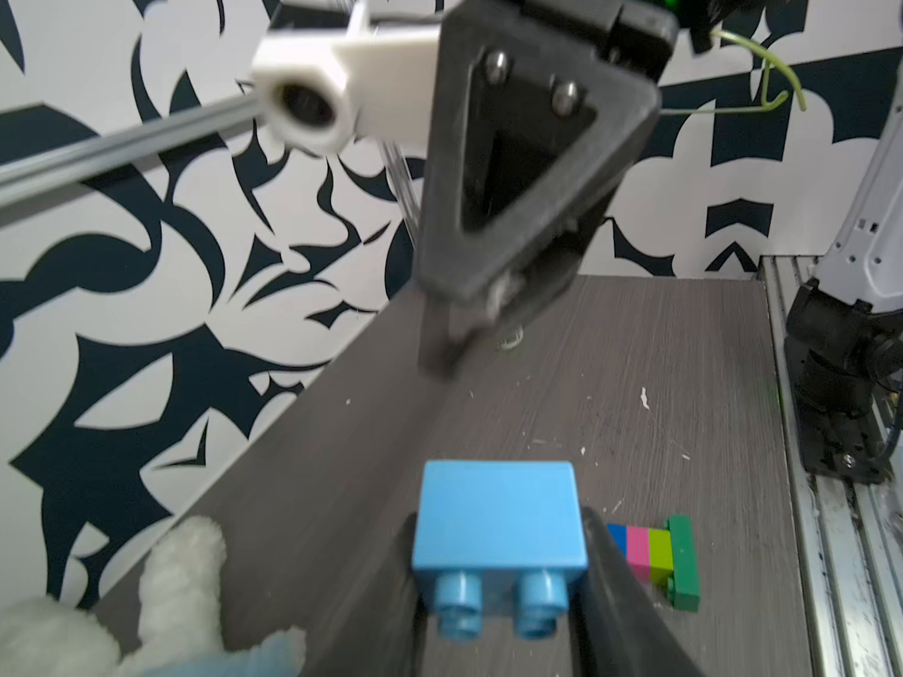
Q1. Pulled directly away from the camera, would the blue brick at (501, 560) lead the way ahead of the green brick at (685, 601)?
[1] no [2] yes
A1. 1

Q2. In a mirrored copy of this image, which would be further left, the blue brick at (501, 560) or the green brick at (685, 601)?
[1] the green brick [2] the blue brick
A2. 1

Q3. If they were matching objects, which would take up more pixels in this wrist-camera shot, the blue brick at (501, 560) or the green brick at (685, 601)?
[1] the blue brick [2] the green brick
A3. 1

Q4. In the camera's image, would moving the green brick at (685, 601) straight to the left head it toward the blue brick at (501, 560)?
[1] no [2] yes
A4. 2

